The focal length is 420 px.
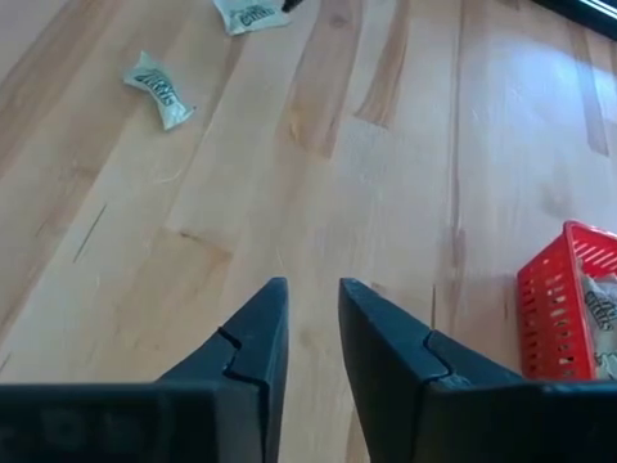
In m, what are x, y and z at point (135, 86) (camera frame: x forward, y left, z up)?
(0.266, 0.113, 0.095)

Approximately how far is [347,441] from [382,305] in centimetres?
16.0

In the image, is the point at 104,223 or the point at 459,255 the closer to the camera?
the point at 104,223

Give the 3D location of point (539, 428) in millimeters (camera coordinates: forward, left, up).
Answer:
(41, -22, -19)

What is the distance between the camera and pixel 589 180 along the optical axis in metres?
0.382

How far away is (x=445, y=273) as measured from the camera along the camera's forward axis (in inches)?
11.34

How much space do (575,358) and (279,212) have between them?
0.605 ft

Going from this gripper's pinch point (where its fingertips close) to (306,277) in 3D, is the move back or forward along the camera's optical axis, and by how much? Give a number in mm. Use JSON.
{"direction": "forward", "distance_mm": 142}

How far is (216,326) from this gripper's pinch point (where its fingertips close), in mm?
129

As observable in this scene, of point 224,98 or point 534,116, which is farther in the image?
point 534,116

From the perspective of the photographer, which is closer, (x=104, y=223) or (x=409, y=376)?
(x=409, y=376)

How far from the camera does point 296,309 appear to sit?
241mm

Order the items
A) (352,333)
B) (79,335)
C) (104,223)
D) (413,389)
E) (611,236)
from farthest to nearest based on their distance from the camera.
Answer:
(611,236) → (104,223) → (79,335) → (352,333) → (413,389)

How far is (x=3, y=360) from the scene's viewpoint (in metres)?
0.182

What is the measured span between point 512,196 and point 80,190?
31.2 centimetres

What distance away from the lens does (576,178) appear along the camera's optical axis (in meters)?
0.378

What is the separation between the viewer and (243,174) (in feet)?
0.875

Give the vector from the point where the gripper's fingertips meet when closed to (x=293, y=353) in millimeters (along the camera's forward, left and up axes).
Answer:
(121, 12, -49)

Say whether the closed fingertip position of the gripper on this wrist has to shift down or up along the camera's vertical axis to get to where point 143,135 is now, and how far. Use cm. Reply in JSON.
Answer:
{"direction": "up", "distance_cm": 7.8}

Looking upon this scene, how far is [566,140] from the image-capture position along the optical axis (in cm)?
39.7

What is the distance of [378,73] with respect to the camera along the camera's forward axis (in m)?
0.351

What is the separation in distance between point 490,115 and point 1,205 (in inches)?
14.70

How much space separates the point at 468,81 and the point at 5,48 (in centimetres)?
36.2

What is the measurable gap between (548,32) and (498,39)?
0.086 m

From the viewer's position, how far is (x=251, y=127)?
0.284m

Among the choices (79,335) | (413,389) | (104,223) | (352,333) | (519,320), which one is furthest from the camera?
(519,320)

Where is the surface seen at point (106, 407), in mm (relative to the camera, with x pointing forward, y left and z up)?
(34, 17, -15)
